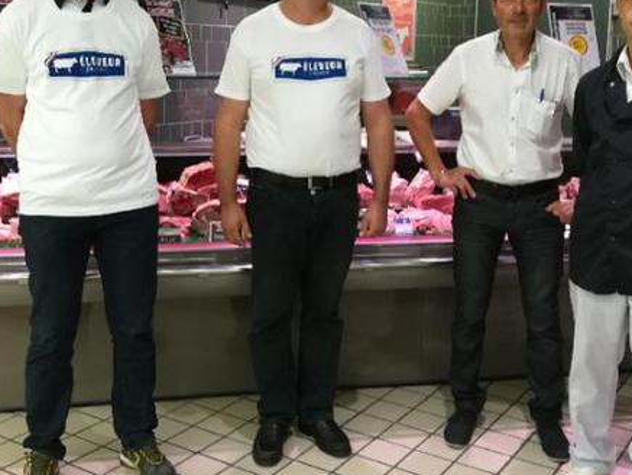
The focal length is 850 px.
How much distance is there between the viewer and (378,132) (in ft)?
9.88

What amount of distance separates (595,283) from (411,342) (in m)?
1.21

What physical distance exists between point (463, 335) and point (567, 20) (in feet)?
6.18

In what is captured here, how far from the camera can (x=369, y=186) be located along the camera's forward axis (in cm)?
400

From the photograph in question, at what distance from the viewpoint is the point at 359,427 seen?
3.40m

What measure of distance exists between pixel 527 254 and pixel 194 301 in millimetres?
1355

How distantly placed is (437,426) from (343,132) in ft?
4.24

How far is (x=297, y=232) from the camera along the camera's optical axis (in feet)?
9.62

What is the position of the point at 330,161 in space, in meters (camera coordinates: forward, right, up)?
(2.87, 0.05, 0.26)

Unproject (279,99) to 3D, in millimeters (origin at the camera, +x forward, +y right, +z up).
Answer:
(2828, -122, 465)

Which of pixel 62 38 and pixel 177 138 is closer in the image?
pixel 62 38

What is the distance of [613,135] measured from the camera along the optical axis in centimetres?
259

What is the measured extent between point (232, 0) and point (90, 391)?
3.86m

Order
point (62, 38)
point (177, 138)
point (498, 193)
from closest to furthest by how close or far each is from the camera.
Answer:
point (62, 38) → point (498, 193) → point (177, 138)

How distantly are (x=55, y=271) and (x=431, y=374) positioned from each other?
1.83m

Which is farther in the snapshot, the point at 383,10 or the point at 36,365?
the point at 383,10

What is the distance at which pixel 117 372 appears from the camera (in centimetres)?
291

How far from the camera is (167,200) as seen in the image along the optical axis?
11.7ft

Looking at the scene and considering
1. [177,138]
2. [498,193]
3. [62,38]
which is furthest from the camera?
[177,138]

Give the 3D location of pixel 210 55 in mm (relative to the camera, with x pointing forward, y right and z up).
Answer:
(6338, -800, 1376)

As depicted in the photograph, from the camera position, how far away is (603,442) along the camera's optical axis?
2942 millimetres

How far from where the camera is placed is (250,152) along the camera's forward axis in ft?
9.61

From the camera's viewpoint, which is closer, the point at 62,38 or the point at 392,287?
the point at 62,38
